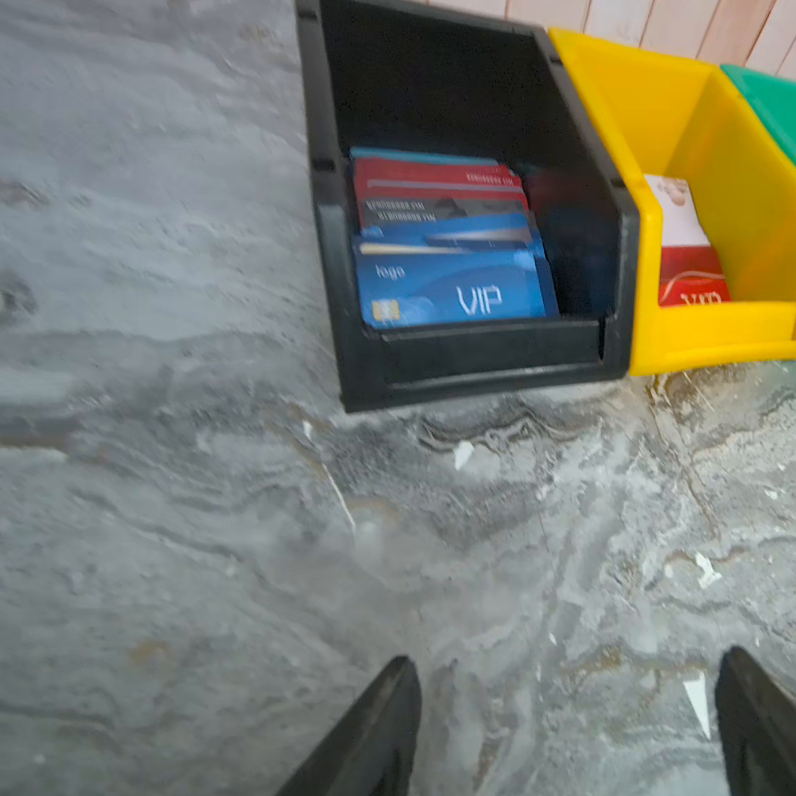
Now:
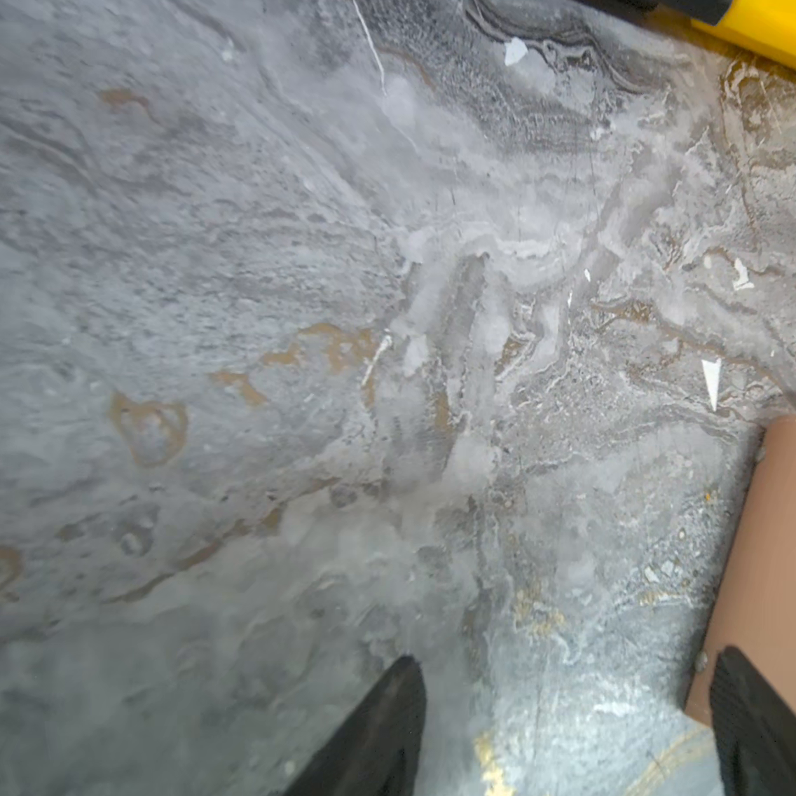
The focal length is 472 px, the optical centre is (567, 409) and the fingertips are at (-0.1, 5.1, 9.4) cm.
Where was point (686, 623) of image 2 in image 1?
out of view
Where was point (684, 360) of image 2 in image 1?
[665, 691]
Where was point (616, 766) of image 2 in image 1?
out of view
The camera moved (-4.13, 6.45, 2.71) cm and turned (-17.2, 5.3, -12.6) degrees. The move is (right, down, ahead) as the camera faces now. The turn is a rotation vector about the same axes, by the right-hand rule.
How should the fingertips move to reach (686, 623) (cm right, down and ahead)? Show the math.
Match in image 1: out of view, so can't triangulate
Depth by eye ~ 15.9 cm
Right of the camera ~ 4.0 cm
Down from the camera ~ 6.8 cm
From the fingertips = (right, down, depth) - fingertips = (4.0, 6.8, 15.9) - (-0.1, 5.1, 9.4) = (4.1, 1.7, 6.5) cm
Would closing now pinch that exact spot? no
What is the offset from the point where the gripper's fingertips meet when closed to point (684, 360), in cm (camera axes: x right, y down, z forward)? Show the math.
Match in image 1: (665, 691)
Lens distortion: small, but non-square pixels can throw off triangulation
Depth by eye ~ 17.8 cm
Right of the camera = (x - centre x) * depth / focal length = (684 - 567) * 17.8 / 472 = 4.4 cm
Down from the camera = (y - centre y) * depth / focal length = (360 - 409) * 17.8 / 472 = -1.8 cm
From the fingertips = (right, down, depth) - fingertips = (4.4, -1.8, 17.8) - (-0.1, 5.1, 9.4) = (4.5, -6.9, 8.4) cm
Would closing now pinch that exact spot? no
